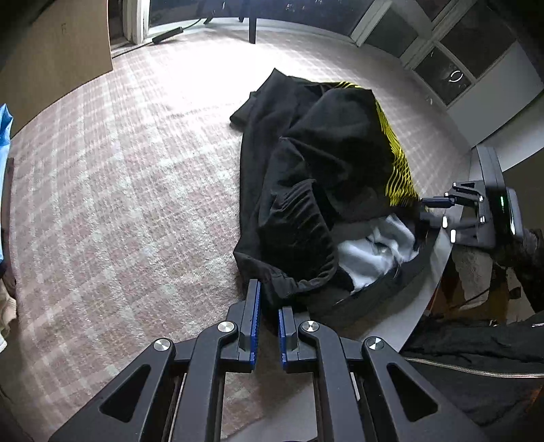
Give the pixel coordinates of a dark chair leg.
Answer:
[252, 31]

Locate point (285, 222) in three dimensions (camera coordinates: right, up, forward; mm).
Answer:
(10, 6, 141)

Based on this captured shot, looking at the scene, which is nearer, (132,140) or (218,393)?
(218,393)

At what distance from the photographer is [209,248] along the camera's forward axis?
177 millimetres

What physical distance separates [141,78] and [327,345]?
0.39 metres

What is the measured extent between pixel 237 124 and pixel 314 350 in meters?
0.24

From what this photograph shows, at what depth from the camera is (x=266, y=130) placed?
20.9 cm

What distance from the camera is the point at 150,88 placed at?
216 mm

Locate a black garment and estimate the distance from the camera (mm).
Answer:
(306,163), 185 mm

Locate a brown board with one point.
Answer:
(51, 57)

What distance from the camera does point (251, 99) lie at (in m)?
0.24

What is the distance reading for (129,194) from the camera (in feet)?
0.55

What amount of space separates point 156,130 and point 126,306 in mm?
189

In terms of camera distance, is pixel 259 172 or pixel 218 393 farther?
pixel 259 172

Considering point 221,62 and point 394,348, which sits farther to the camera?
point 221,62

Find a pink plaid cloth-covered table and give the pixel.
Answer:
(119, 204)

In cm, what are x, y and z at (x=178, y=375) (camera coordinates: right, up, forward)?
(-3.5, -5.5, 6.1)

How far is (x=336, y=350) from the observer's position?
0.06 metres

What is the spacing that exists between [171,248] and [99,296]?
85 mm

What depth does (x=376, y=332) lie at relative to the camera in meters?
0.20

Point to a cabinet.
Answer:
(459, 68)

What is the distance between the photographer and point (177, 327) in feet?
0.49

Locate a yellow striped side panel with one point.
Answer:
(397, 159)
